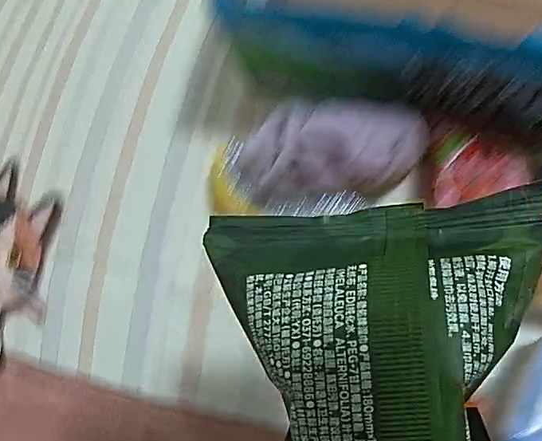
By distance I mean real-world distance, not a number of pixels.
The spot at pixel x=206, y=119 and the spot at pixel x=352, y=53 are 11.9 cm apart.
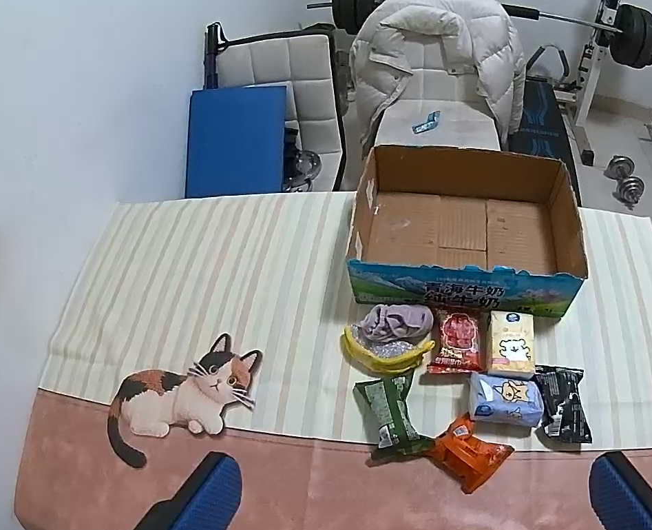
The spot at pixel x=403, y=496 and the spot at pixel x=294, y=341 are 26.8 cm apart.
